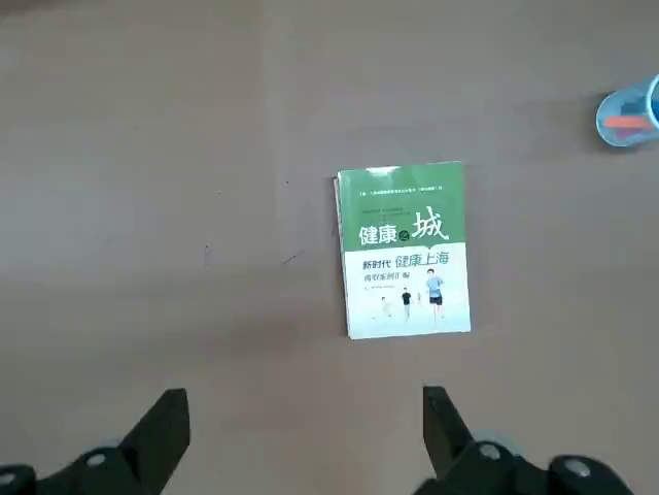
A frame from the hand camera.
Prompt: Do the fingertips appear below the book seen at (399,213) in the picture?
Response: yes

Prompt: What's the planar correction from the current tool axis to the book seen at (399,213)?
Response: right: 10.2 cm and up: 5.7 cm

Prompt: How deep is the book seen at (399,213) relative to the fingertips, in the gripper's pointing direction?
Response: around 41.2 cm

